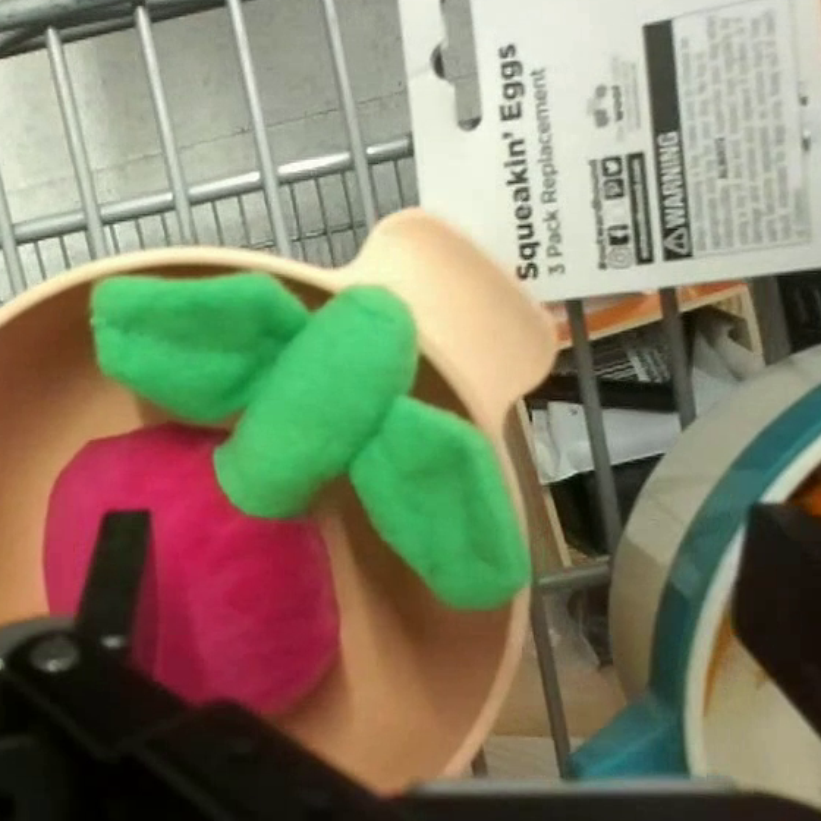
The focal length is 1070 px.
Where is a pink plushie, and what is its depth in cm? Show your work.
Pixel: (238, 609)
Opposite edges: (61, 472), (336, 652)
Size in the image = sqrt((336 - 61)**2 + (652 - 472)**2) = 329 px
Physical size ~ 6.1 cm
Depth = focal length * physical size / size in the image = 1070 * 6.1 / 329 = 19.8 cm
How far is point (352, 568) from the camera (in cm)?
23.0
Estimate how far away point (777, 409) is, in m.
0.20
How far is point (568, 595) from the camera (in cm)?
24.8
